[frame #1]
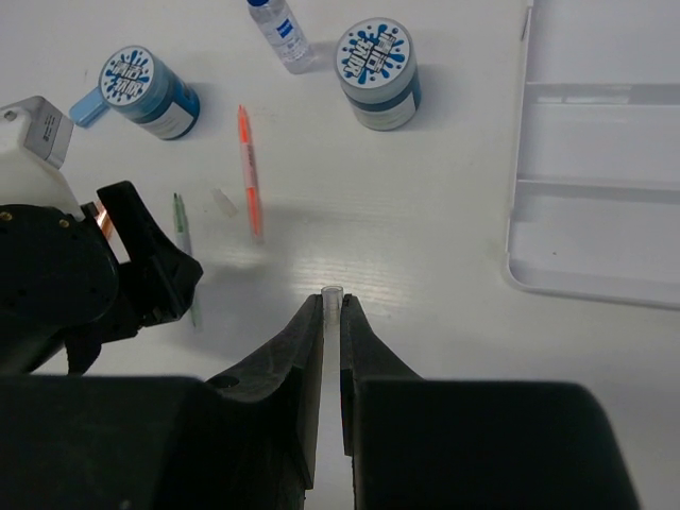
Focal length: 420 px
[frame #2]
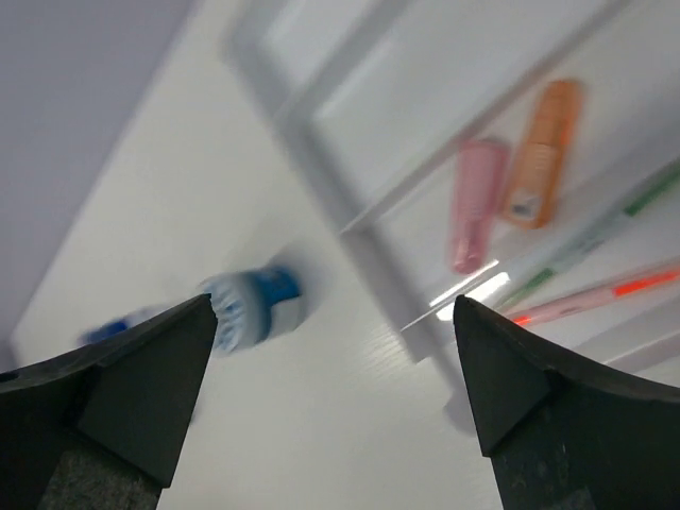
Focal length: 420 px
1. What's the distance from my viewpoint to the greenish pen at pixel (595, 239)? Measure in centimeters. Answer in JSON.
{"result_cm": 24.4}
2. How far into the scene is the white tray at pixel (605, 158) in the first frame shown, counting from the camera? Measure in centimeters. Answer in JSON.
{"result_cm": 33.0}
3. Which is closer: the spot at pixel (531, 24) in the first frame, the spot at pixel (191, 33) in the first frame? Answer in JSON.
{"result": "spot at pixel (531, 24) in the first frame"}
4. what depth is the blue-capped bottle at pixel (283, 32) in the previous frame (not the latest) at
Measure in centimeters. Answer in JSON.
{"result_cm": 35.9}
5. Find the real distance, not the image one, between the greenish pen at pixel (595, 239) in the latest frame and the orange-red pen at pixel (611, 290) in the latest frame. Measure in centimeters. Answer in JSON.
{"result_cm": 3.1}
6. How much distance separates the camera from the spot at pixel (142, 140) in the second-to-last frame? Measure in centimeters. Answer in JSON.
{"result_cm": 45.0}
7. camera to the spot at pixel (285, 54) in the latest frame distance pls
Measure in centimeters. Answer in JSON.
{"result_cm": 37.3}
